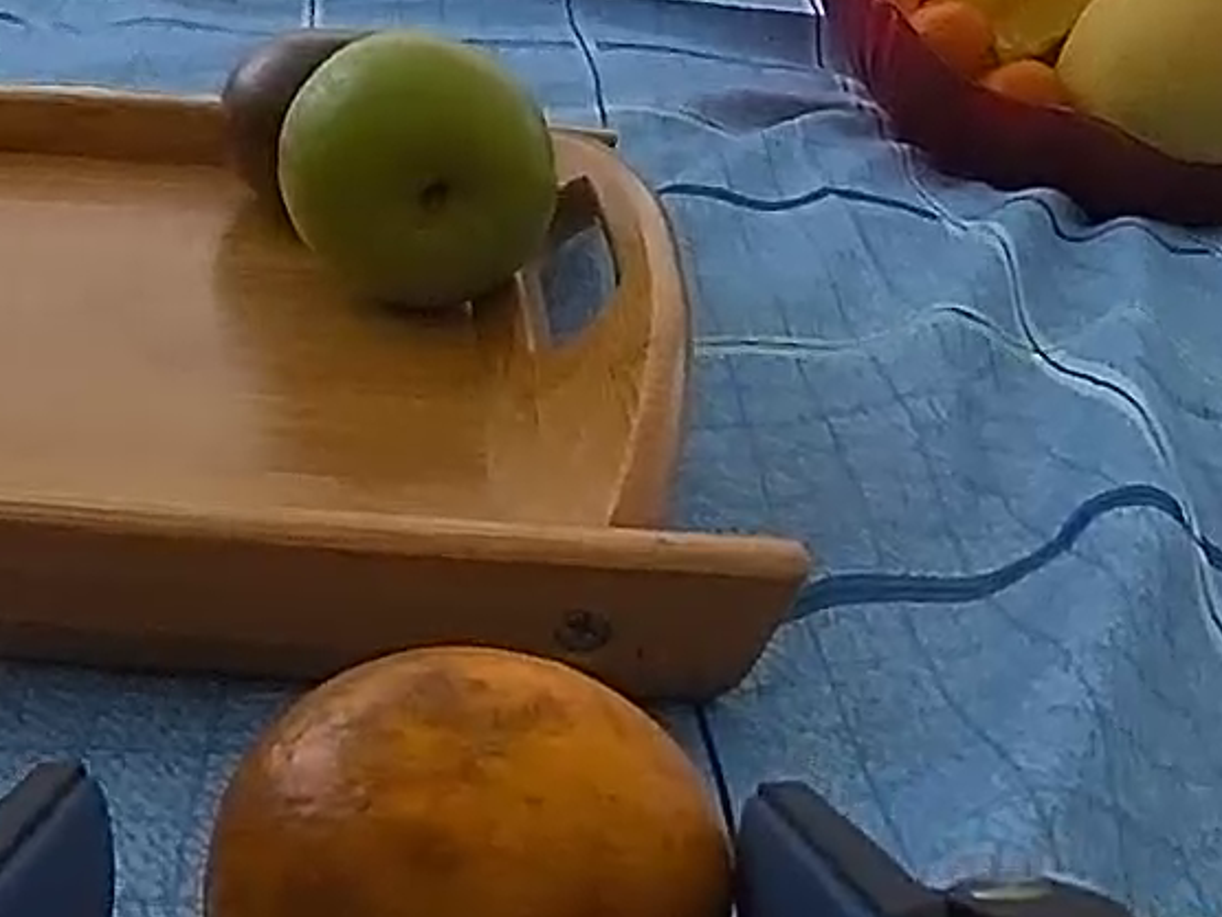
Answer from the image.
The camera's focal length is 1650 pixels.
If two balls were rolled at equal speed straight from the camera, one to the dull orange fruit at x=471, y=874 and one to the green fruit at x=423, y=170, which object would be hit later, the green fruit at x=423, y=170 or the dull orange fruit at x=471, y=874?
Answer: The green fruit
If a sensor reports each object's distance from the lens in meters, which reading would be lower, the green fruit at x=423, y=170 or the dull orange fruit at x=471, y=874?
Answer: The dull orange fruit
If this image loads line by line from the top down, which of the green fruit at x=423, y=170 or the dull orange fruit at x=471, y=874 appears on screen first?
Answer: The green fruit
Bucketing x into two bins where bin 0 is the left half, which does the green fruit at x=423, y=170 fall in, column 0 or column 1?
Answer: Column 0
